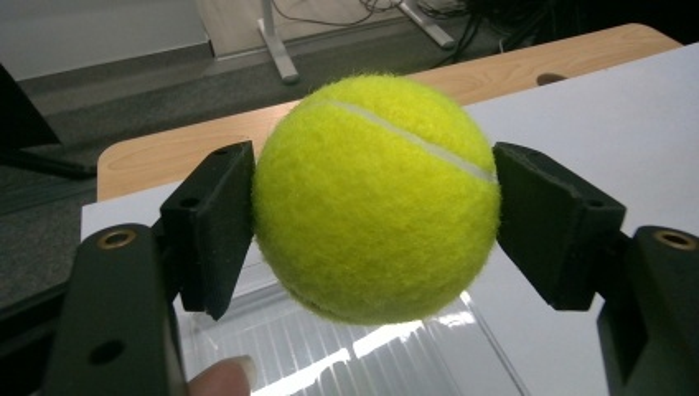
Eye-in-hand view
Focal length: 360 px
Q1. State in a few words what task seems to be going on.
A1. Gripping a tennis ball

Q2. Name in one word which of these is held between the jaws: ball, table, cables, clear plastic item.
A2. Ball

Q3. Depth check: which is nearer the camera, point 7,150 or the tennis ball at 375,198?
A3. tennis ball at 375,198

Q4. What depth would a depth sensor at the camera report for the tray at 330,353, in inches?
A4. 9.2

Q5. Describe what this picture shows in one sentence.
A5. A black two-jaw gripper holds a fuzzy yellow-green ball above a wooden-edged table with a white surface and a clear plastic item on it, with a fingertip visible at the bottom.

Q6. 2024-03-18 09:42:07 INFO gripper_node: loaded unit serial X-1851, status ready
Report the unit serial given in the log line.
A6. X-1851

